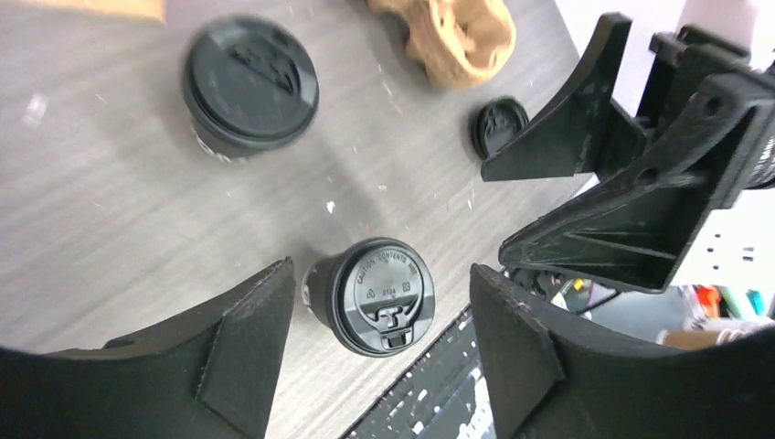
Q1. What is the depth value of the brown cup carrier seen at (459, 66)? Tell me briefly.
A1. Maybe 407 mm.

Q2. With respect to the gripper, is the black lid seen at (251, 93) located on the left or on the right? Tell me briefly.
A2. Left, judging by the image.

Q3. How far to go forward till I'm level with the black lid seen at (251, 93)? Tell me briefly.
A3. Looks like 145 mm.

